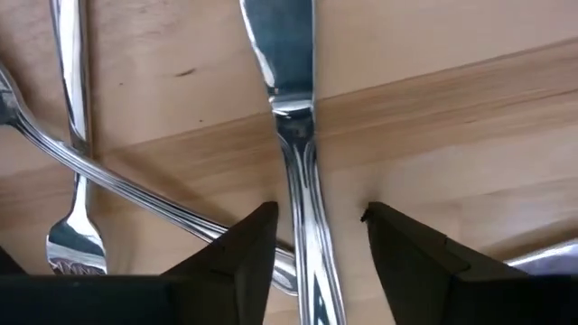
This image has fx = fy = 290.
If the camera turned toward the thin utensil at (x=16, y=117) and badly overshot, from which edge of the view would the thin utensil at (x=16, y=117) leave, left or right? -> Right.
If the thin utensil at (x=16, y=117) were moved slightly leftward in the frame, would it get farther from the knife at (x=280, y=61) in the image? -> Yes.
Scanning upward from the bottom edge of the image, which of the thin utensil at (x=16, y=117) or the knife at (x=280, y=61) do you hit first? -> The thin utensil.
